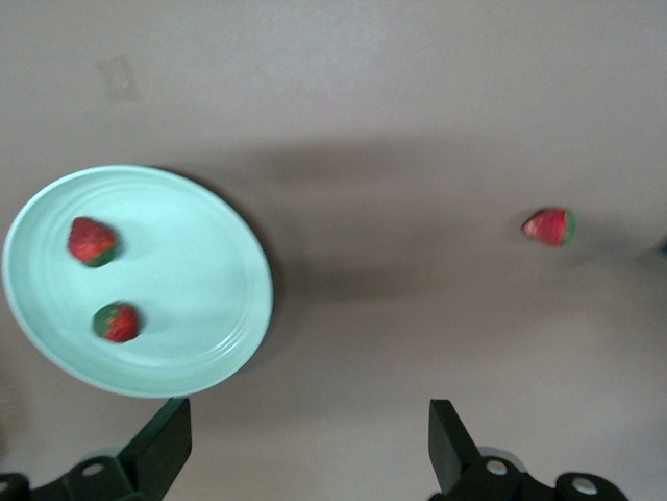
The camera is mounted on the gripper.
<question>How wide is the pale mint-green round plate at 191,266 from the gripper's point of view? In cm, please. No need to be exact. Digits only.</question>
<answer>20</answer>
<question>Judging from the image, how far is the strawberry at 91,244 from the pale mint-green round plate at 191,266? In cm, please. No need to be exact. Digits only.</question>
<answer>7</answer>
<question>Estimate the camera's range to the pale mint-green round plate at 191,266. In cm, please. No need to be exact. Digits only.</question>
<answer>33</answer>
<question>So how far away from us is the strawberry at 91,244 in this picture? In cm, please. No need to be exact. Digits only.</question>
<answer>29</answer>
